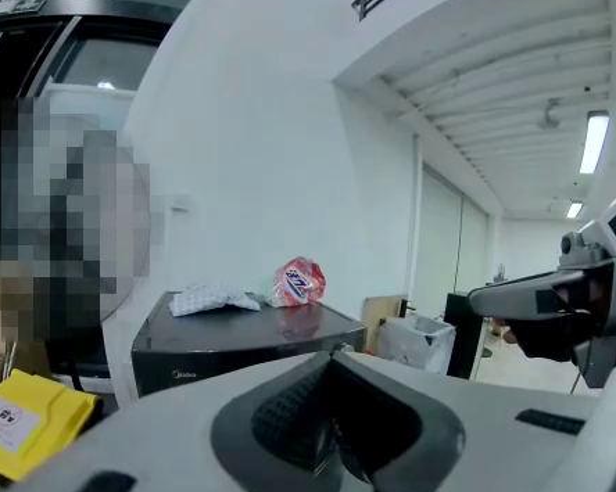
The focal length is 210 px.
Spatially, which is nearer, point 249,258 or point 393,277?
point 249,258

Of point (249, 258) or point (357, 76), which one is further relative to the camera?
point (357, 76)

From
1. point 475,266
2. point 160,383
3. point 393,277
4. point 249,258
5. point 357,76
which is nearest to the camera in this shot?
point 160,383

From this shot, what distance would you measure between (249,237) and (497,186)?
4384 millimetres

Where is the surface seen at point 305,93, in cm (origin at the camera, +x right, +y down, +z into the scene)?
(-3.4, -110.2, 132.7)

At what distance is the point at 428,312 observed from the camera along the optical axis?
2.441 metres

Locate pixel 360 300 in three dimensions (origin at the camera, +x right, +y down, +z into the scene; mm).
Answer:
(420, 443, 1635)

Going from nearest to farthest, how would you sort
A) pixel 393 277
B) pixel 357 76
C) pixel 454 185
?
pixel 357 76, pixel 393 277, pixel 454 185

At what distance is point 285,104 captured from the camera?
125.7 centimetres

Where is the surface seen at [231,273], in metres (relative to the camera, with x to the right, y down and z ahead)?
(-0.432, 0.154, 1.143)

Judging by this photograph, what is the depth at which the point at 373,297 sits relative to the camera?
1.719 metres

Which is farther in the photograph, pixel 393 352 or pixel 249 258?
pixel 393 352

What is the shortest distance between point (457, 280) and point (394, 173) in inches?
94.29

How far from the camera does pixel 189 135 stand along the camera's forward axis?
0.996m

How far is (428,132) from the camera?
6.679ft

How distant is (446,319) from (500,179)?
2827mm

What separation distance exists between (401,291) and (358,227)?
878 millimetres

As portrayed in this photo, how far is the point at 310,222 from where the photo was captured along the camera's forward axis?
1.388 metres

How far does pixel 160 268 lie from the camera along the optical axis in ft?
3.150

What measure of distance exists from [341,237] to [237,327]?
1.130 metres

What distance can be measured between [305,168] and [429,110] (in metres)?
1.636

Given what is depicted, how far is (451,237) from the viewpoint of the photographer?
2807 millimetres

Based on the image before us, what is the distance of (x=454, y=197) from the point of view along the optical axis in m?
2.846
